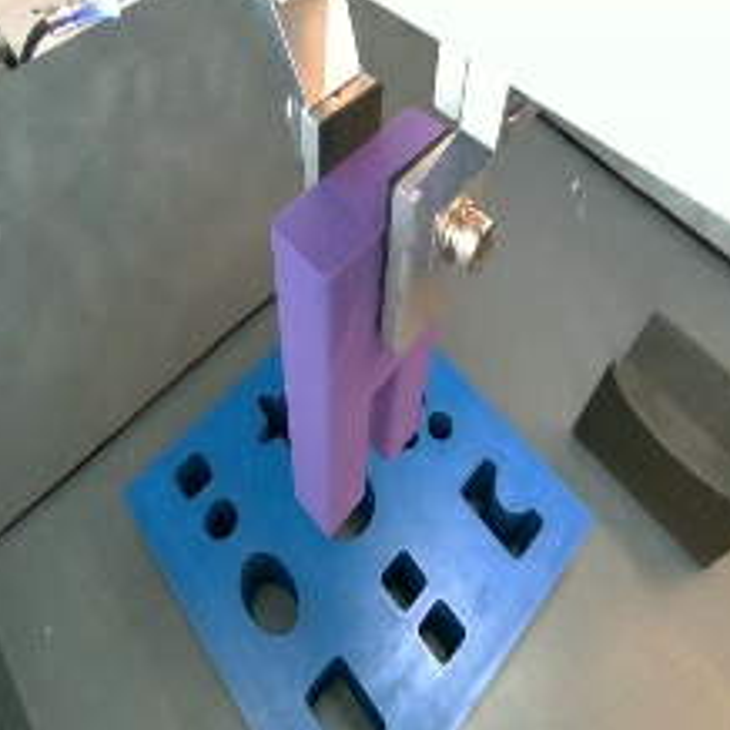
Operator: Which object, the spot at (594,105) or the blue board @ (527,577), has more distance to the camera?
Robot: the blue board @ (527,577)
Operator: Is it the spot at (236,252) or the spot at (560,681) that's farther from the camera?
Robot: the spot at (236,252)
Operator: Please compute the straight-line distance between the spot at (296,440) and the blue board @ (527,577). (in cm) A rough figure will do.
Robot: 22 centimetres
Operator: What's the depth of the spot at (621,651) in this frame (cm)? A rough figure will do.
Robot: 37 centimetres
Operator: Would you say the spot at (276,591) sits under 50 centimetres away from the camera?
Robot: yep
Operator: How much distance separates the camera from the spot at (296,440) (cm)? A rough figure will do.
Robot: 18 centimetres
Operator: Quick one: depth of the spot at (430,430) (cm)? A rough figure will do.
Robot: 40 centimetres
